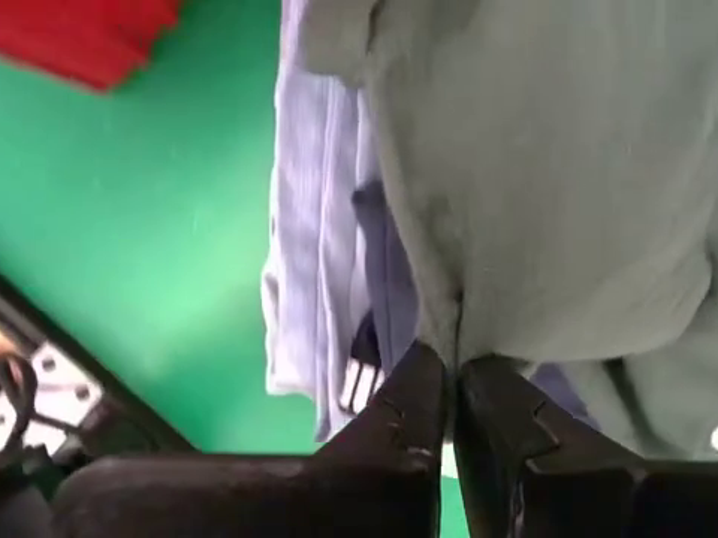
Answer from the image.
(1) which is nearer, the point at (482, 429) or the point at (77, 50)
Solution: The point at (482, 429).
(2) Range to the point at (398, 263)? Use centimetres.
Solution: ~24.8 cm.
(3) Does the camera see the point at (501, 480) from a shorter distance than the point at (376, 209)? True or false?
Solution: True.
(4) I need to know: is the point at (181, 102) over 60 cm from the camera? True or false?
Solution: False.
